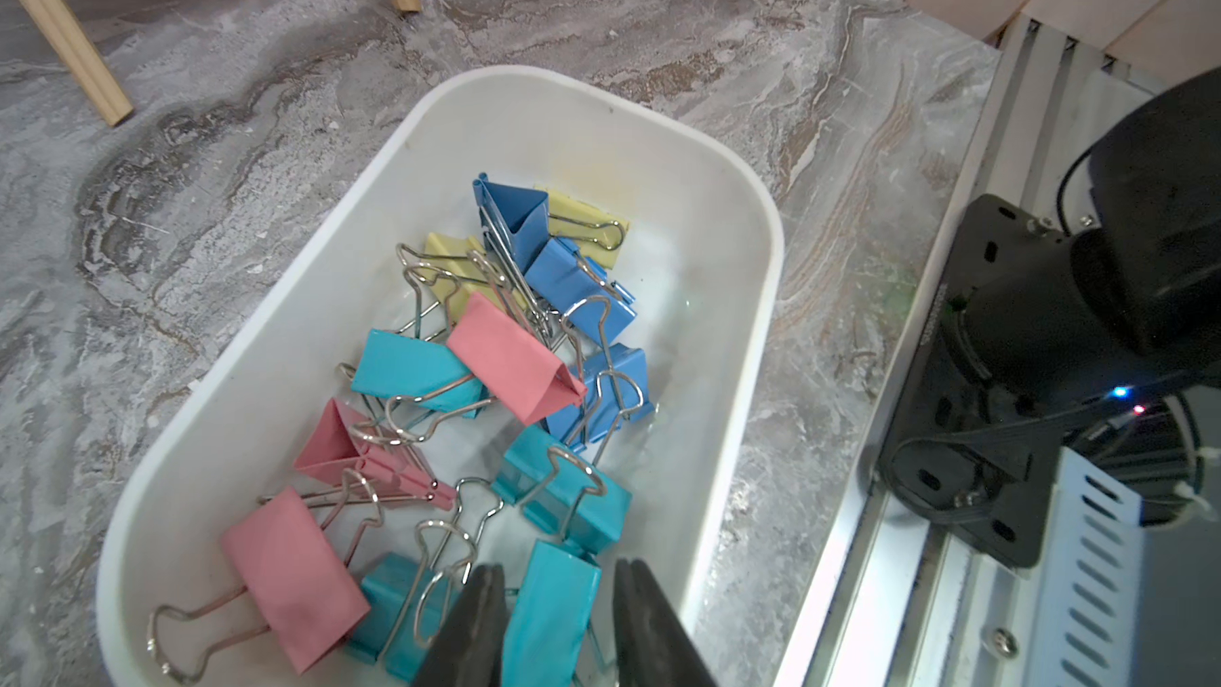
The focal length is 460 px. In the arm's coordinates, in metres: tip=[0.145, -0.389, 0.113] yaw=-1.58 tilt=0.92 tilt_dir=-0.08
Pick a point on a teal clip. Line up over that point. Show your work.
Teal clip: at (546, 614)
Going straight down, the gripper lands at: (544, 568)
Offset right in the image ≈ 0.000 m
Offset up in the image ≈ -0.012 m
Image right, in the arm's axes = (cos(yaw), sin(yaw)) = (cos(-1.58), sin(-1.58)) = (-0.009, -1.000)
Image up, in the arm's axes = (-sin(yaw), cos(yaw)) = (1.000, -0.009)
Move = offset right · image right + offset up · image up = 0.000 · (-0.009, -1.000) + (-0.012) · (1.000, -0.009) = (-0.012, 0.000) m
Goal = tip + move = (0.145, -0.389) + (-0.012, 0.000) = (0.133, -0.389) m
Length of the move = √((-0.012)² + 0.000²) = 0.012 m
Lined up already (within 0.02 m)? 0.012 < 0.02, so yes
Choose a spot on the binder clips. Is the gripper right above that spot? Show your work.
Binder clips: at (515, 361)
Going straight down, the gripper lands at: (544, 568)
Offset right in the image ≈ -0.012 m
Offset up in the image ≈ 0.063 m
Image right, in the arm's axes = (cos(yaw), sin(yaw)) = (cos(-1.58), sin(-1.58)) = (-0.009, -1.000)
Image up, in the arm's axes = (-sin(yaw), cos(yaw)) = (1.000, -0.009)
Move = offset right · image right + offset up · image up = -0.012 · (-0.009, -1.000) + 0.063 · (1.000, -0.009) = (0.063, 0.011) m
Goal = tip + move = (0.145, -0.389) + (0.063, 0.011) = (0.208, -0.378) m
Length of the move = √(0.063² + 0.011²) = 0.064 m
Lined up (within 0.02 m)? 0.064 ≥ 0.02, so no
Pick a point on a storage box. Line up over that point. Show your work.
Storage box: at (554, 93)
Going straight down, the gripper lands at: (544, 568)
Offset right in the image ≈ 0.001 m
Offset up in the image ≈ 0.184 m
Image right, in the arm's axes = (cos(yaw), sin(yaw)) = (cos(-1.58), sin(-1.58)) = (-0.009, -1.000)
Image up, in the arm's axes = (-sin(yaw), cos(yaw)) = (1.000, -0.009)
Move = offset right · image right + offset up · image up = 0.001 · (-0.009, -1.000) + 0.184 · (1.000, -0.009) = (0.184, -0.003) m
Goal = tip + move = (0.145, -0.389) + (0.184, -0.003) = (0.329, -0.392) m
Length of the move = √(0.184² + (-0.003)²) = 0.184 m
Lined up already (within 0.02 m)? 0.184 ≥ 0.02, so no
